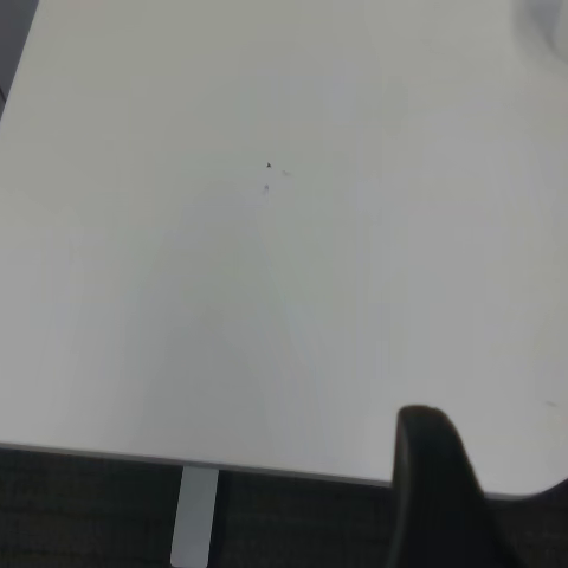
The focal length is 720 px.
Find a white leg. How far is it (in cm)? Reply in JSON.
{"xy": [192, 533], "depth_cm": 120.4}
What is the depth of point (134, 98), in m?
0.596
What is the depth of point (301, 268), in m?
0.527
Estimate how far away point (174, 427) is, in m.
0.477
